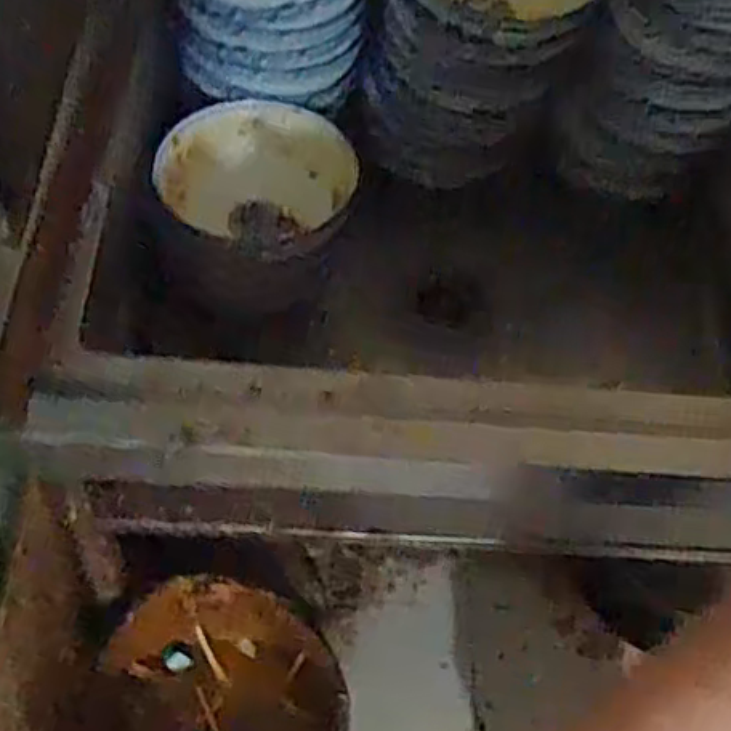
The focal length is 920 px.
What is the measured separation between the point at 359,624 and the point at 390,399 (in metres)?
0.763

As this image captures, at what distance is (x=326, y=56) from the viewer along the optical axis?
0.935 metres

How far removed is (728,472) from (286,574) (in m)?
0.790

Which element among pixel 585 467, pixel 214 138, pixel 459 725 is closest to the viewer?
pixel 585 467

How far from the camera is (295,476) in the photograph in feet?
2.045

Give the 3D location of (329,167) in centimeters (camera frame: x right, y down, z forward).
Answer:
(-3.8, -21.0, 98.6)

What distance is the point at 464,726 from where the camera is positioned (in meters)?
1.278

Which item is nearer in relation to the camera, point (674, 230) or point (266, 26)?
point (266, 26)

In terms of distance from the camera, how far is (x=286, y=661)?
1.135m

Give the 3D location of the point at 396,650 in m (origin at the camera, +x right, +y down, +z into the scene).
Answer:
(0.045, 0.410, 1.301)

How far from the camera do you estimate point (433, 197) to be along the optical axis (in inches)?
42.98

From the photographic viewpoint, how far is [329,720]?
1123 mm

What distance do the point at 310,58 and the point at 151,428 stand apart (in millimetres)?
494

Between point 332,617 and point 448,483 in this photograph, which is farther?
point 332,617

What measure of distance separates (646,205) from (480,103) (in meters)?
0.261

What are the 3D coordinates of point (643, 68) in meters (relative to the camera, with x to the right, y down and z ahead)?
(0.281, -0.300, 0.935)

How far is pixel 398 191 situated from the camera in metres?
1.090

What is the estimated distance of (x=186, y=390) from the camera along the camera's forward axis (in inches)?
24.07

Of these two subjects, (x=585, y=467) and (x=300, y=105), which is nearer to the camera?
(x=585, y=467)

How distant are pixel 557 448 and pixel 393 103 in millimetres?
510

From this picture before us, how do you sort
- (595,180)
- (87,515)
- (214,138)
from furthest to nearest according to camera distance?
1. (595,180)
2. (214,138)
3. (87,515)

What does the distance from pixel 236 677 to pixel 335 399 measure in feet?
2.037

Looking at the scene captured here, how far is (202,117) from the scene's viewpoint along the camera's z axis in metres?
0.956
